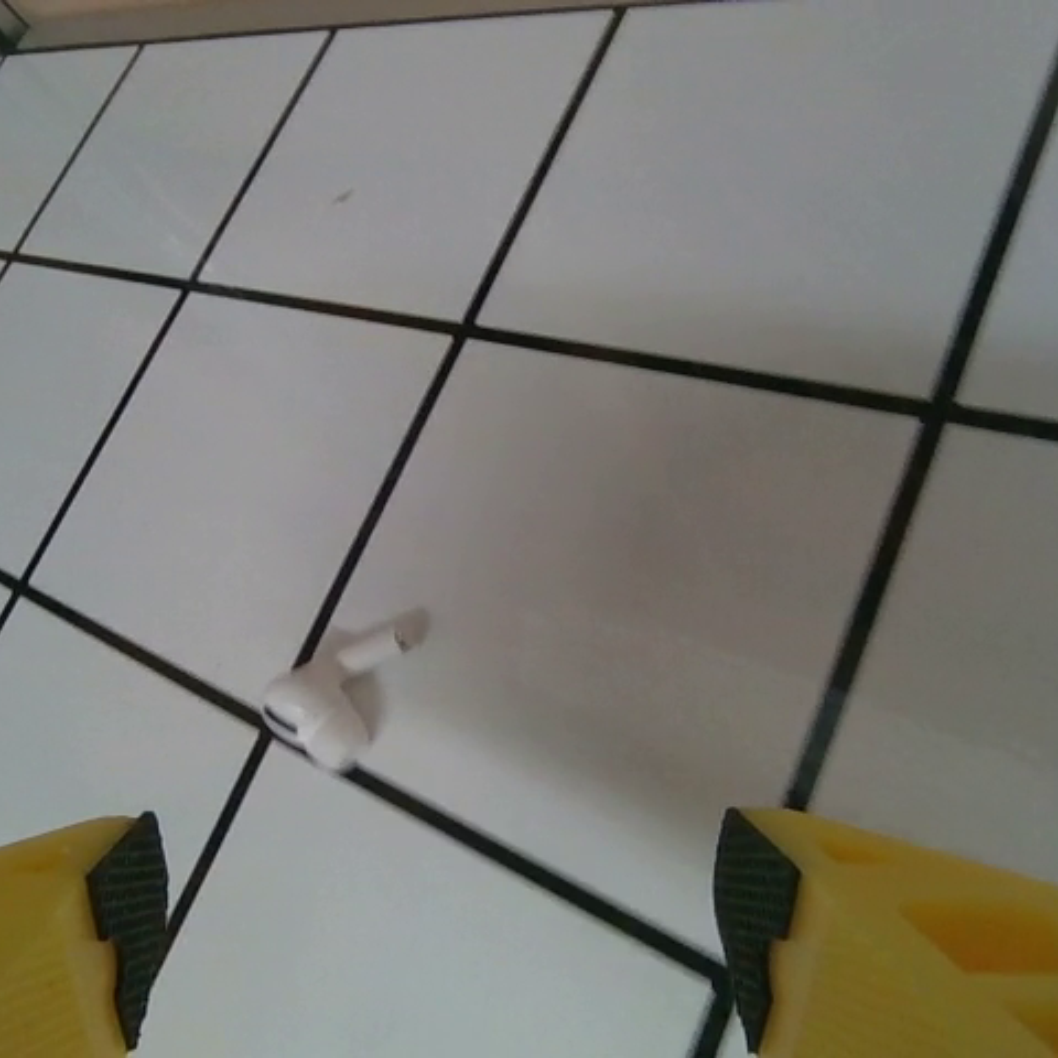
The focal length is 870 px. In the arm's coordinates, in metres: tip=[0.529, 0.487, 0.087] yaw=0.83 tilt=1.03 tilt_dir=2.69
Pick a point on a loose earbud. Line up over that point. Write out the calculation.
Loose earbud: at (331, 702)
Where the gripper would land: (601, 910)
Gap right in the picture ~ -0.047 m
Gap up in the picture ~ 0.040 m
Picture right, in the arm's axes = (cos(yaw), sin(yaw)) = (cos(0.83), sin(0.83)) = (0.675, 0.738)
Picture up, in the arm's axes = (-sin(yaw), cos(yaw)) = (-0.738, 0.675)
Move = gap right * picture right + gap up * picture up = -0.047 * (0.675, 0.738) + 0.040 * (-0.738, 0.675) = (-0.061, -0.008) m
Target = tip + move = (0.529, 0.487) + (-0.061, -0.008) = (0.468, 0.479) m
Length of the move = sqrt((-0.061)**2 + (-0.008)**2) = 0.062 m
Lined up already (within 0.02 m)? 0.062 >= 0.02, so no
